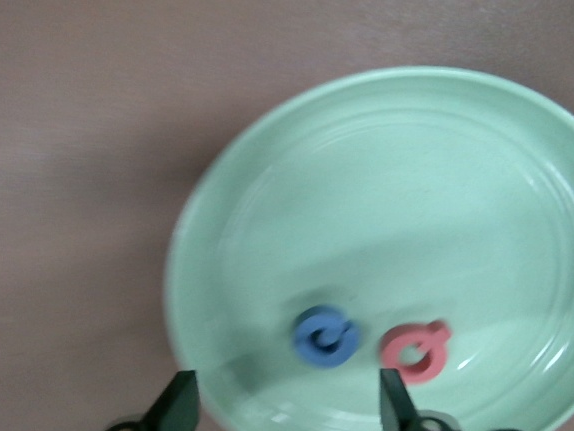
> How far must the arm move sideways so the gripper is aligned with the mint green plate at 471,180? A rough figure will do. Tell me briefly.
Probably 8cm right.
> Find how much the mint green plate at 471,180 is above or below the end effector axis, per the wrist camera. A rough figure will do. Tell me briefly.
9cm up.
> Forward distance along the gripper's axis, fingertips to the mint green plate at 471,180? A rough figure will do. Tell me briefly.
1cm from the fingertips.
